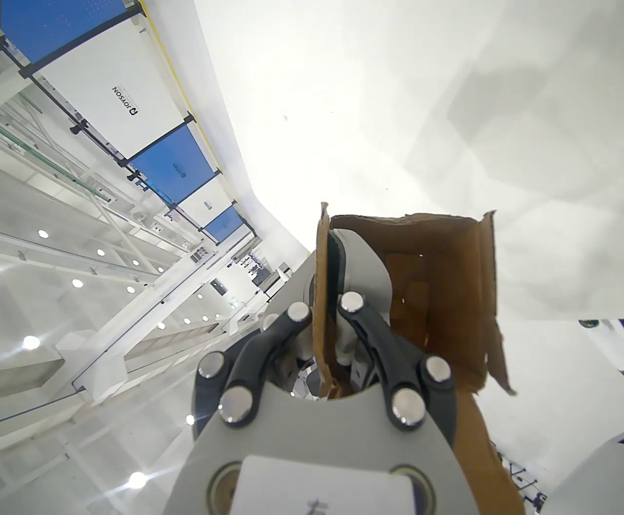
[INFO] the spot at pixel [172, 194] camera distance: 12 ft
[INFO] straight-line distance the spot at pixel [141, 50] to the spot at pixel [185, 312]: 17 ft
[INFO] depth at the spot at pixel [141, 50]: 7 ft
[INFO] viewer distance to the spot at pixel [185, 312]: 18 ft
